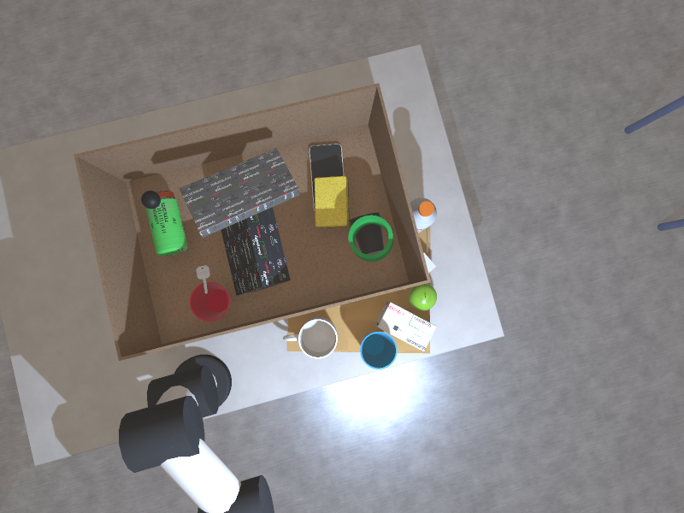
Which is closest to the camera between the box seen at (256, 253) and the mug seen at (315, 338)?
box

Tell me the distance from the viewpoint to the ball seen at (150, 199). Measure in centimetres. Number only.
103.0

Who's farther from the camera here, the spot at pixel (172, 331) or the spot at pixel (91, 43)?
spot at pixel (91, 43)

